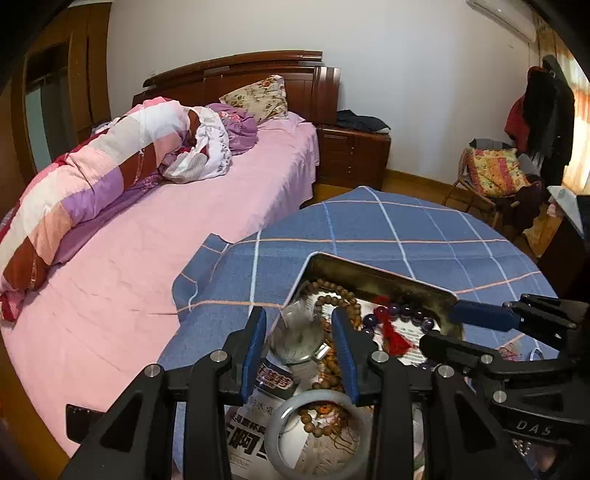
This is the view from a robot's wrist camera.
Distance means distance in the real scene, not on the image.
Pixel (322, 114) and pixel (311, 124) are 14 centimetres apart.
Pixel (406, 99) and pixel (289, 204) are 154 centimetres apart.
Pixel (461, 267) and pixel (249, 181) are 68 centimetres apart.
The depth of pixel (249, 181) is 74 centimetres.
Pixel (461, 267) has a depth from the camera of 25 centimetres.
